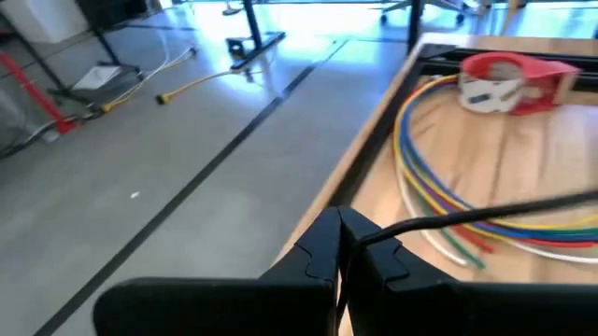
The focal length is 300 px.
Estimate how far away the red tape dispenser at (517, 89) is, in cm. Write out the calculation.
Actual span ≈ 8.5 cm
Edges: (516, 114), (520, 55)
Span in pixels = sqrt((520 - 516)^2 + (114 - 55)^2) = 59 px
Depth = focal length * actual span / span in pixels = 300 * 8.5 / 59 = 43.2 cm
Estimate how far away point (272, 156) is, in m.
1.752
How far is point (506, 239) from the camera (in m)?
0.300
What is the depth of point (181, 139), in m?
2.011
